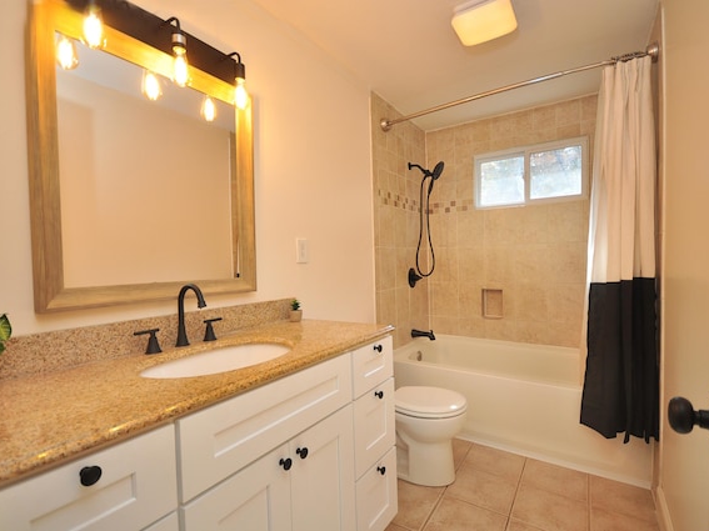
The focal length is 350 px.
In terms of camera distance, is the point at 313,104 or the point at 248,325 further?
the point at 313,104

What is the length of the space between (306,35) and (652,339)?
92.5 inches

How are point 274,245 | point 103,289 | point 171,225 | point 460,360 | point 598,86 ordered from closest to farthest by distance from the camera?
point 103,289 → point 171,225 → point 274,245 → point 598,86 → point 460,360

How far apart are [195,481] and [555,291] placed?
270 centimetres

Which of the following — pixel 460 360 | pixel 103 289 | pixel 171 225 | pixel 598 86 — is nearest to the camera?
pixel 103 289

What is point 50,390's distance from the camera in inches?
31.4

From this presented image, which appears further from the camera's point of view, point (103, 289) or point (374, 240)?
point (374, 240)

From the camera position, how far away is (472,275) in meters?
3.00

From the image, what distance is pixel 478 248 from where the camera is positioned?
296 centimetres

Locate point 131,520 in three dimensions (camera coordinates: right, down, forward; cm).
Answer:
(-41, 47, 64)

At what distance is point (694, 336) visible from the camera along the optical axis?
1.05 meters

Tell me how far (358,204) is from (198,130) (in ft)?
3.62

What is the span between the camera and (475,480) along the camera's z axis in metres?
1.89

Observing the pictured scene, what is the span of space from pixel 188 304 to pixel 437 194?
2.44 meters

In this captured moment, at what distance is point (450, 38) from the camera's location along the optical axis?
185cm

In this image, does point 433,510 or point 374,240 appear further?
point 374,240

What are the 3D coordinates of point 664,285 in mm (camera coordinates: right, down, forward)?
(1366, 88, 1517)

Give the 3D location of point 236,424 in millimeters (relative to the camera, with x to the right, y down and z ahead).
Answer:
(-284, 384, 839)

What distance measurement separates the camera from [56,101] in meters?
0.99

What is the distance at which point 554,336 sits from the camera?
2.67 m

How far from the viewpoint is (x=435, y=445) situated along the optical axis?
6.13ft

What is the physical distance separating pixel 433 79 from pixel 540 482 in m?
2.48

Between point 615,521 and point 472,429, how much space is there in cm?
83
